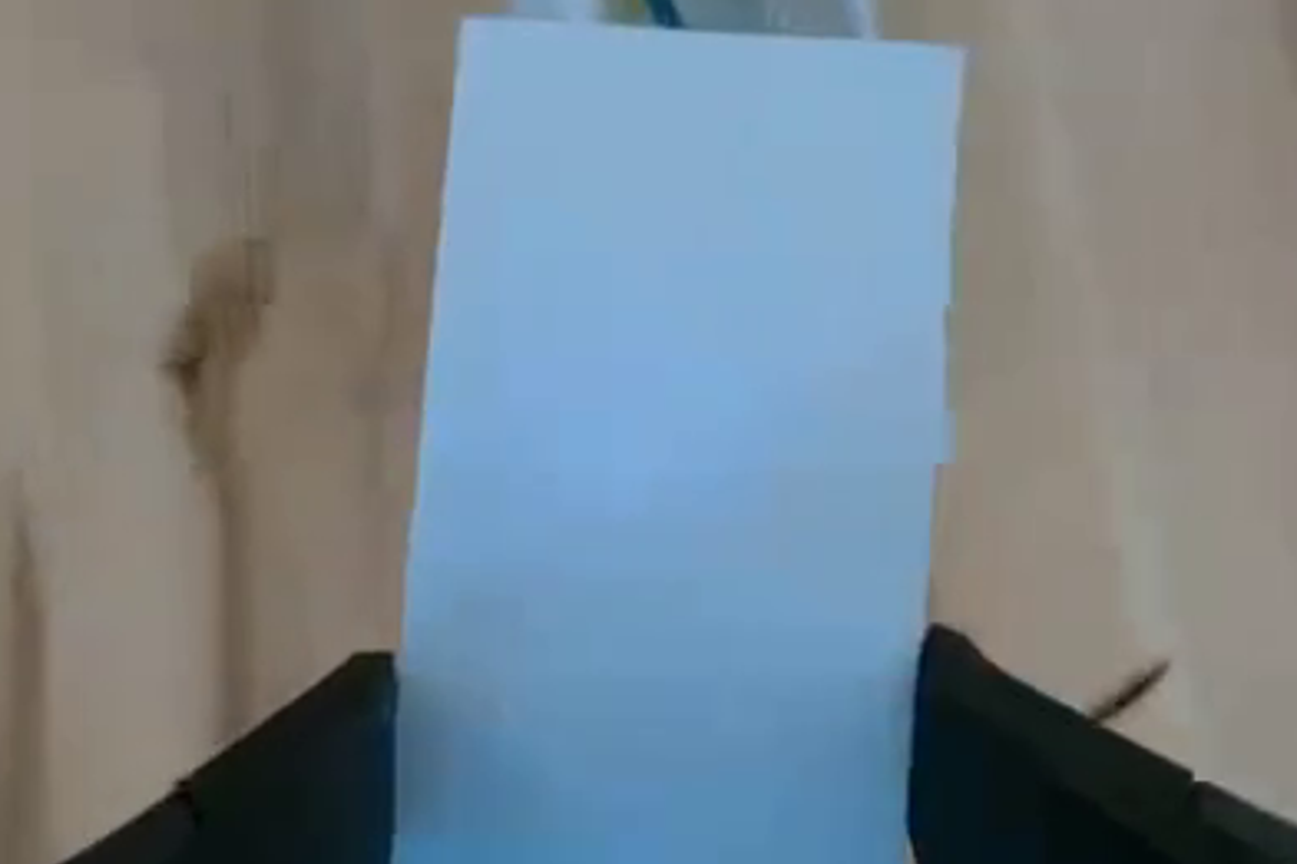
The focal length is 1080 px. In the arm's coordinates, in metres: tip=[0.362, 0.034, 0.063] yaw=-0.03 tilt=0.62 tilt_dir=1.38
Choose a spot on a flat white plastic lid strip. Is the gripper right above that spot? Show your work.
Flat white plastic lid strip: at (676, 498)
Going straight down, the gripper lands at: (658, 714)
Gap right in the picture ≈ -0.003 m
Gap up in the picture ≈ 0.017 m
Picture right, in the arm's axes = (cos(yaw), sin(yaw)) = (cos(-0.03), sin(-0.03)) = (1.000, -0.030)
Picture up, in the arm's axes = (-sin(yaw), cos(yaw)) = (0.030, 1.000)
Move = gap right × picture right + gap up × picture up = -0.003 × (1.000, -0.030) + 0.017 × (0.030, 1.000) = (-0.002, 0.017) m
Target = tip + move = (0.362, 0.034) + (-0.002, 0.017) = (0.360, 0.051) m
Length of the move = √((-0.002)² + 0.017²) = 0.017 m
Lined up (within 0.02 m)? 0.017 < 0.02, so yes
